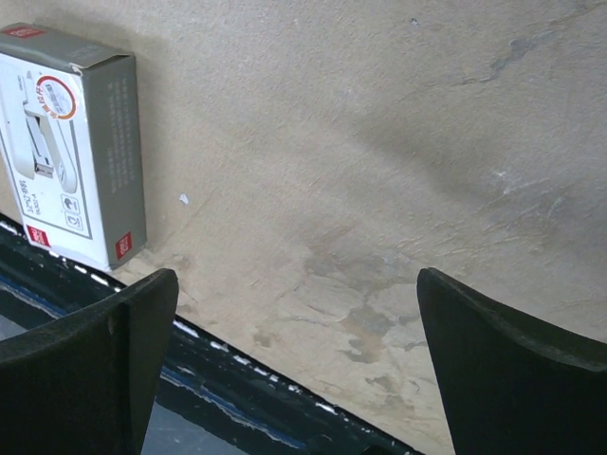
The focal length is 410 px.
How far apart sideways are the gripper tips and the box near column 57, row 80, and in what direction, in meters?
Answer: left: 0.093
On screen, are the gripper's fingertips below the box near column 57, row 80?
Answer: yes
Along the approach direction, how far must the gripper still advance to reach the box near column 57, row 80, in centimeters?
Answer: 6.4
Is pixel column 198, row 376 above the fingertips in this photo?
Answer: no
